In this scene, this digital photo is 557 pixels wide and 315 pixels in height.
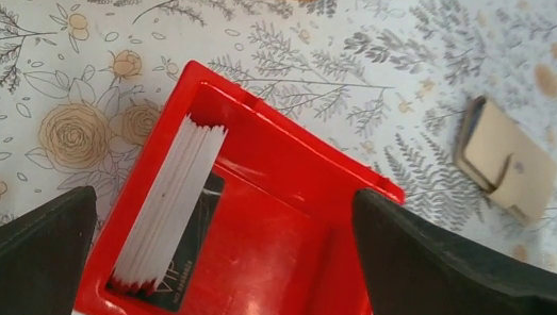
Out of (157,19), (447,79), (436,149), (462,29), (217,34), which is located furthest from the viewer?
(462,29)

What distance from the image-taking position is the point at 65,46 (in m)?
0.257

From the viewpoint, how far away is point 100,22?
0.271m

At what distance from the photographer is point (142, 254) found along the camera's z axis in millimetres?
201

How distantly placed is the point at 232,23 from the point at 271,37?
0.032 meters

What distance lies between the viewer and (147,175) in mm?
190

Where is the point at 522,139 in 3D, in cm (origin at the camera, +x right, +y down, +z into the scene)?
(22.4, -1.7, 44.6)

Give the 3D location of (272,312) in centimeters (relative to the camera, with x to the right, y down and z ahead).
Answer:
(-0.5, 9.7, 29.0)

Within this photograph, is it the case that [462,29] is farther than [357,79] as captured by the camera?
Yes

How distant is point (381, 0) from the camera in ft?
1.362

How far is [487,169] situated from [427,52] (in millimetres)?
116

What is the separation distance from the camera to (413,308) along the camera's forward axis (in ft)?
0.347

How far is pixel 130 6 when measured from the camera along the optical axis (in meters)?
0.284

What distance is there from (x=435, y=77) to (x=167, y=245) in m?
0.314

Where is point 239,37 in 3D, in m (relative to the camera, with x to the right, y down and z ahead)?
(-0.029, -0.086, 0.324)

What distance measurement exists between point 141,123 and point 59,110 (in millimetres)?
48

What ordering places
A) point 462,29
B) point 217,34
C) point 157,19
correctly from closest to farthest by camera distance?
point 157,19 → point 217,34 → point 462,29

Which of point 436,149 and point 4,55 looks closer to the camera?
point 4,55

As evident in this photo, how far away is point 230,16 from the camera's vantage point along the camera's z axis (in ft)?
1.063

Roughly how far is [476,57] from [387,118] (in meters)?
0.152

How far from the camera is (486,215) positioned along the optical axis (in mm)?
423

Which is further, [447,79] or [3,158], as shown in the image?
[447,79]

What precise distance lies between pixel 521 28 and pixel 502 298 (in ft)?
1.762
